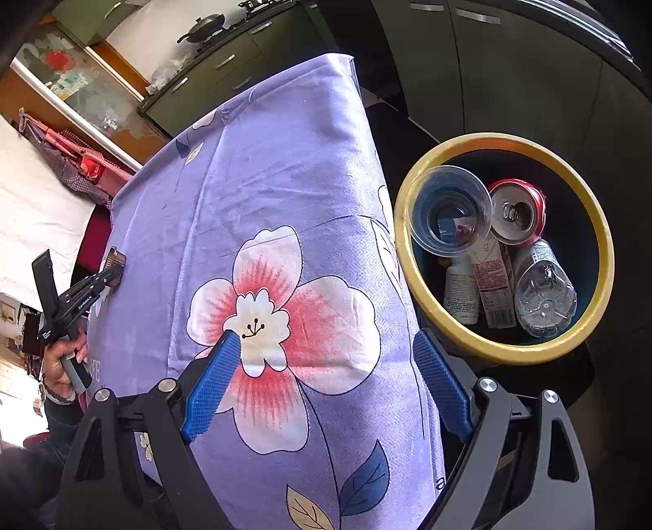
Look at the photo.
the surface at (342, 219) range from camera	17.7 cm.
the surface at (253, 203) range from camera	22.7 cm.
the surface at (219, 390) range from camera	8.6 cm.
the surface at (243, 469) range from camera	13.7 cm.
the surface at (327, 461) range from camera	12.1 cm.
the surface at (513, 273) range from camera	19.7 cm.
